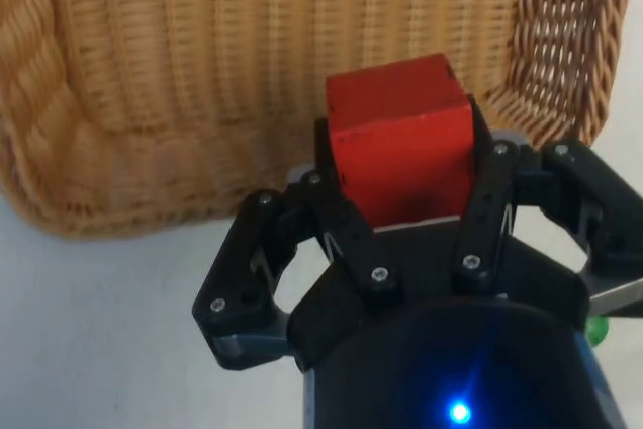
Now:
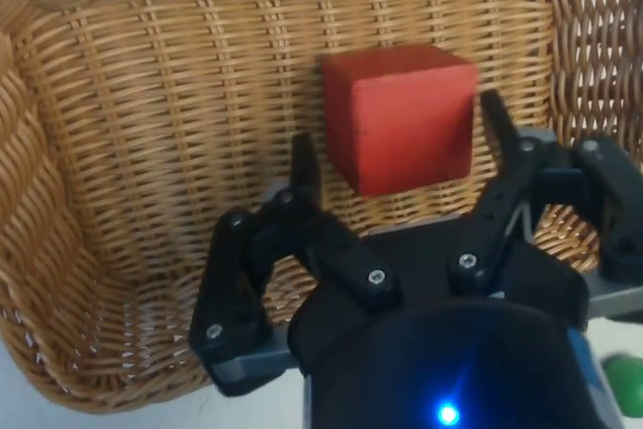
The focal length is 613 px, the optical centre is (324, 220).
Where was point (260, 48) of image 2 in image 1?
out of view
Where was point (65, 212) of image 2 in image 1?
[52, 46]
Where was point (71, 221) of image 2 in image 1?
[57, 56]
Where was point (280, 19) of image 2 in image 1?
out of view
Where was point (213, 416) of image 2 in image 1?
[175, 290]
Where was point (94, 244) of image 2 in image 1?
[77, 86]
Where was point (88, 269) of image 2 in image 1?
[68, 109]
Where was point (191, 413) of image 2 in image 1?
[154, 283]
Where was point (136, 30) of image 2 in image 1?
out of view
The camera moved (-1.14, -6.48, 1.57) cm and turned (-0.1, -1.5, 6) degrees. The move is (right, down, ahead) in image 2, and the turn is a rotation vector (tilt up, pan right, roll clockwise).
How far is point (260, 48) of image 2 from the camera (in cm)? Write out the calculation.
In image 1: out of view, so can't triangulate
Depth by eye ≈ 27.3 cm
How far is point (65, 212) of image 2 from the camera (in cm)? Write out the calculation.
In image 1: (52, 46)
Lens distortion: small
With the camera's turn undone = (52, 46) rotated by (0.1, 1.5, -6) degrees = (54, 75)
Parallax in y = 75 − 212 = -137 px
Pixels from centre = 75 − 220 = -145 px
Depth = (focal length × move down − pixels from centre × move ahead) ÷ parallax = (613 × (-6.48) − (-145) × 1.57) ÷ (-137) = (-3972.24 − (-227.65)) ÷ (-137) = -3744.59 ÷ (-137) = 27.3 cm
